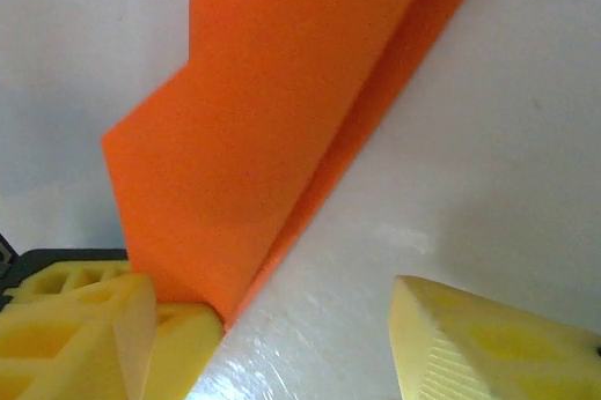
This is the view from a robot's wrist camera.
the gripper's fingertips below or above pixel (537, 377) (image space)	above
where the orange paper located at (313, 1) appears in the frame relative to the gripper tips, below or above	above
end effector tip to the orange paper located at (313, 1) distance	6.2 centimetres
